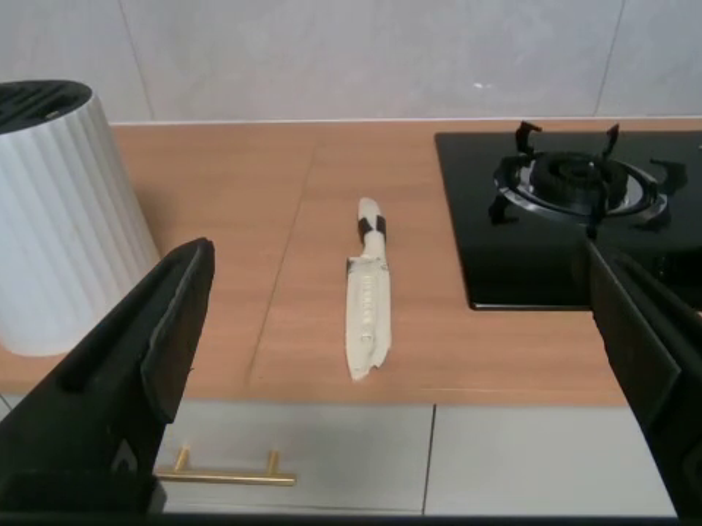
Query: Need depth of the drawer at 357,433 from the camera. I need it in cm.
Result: 47.2 cm.
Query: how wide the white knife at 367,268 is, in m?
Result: 0.040 m.
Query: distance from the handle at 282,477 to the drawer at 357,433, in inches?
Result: 3.6 in.
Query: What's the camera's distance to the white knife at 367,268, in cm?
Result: 48.8 cm.
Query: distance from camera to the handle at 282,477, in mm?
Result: 486 mm.
